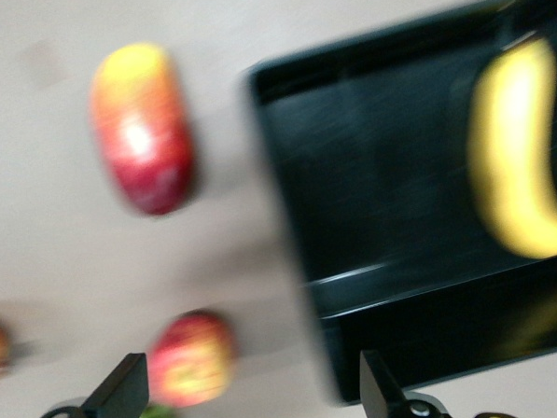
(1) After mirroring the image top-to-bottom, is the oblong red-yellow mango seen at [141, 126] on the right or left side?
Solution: left
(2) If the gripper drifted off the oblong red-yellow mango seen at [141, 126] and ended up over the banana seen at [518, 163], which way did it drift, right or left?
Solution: right
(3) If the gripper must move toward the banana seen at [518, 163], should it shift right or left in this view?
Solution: right
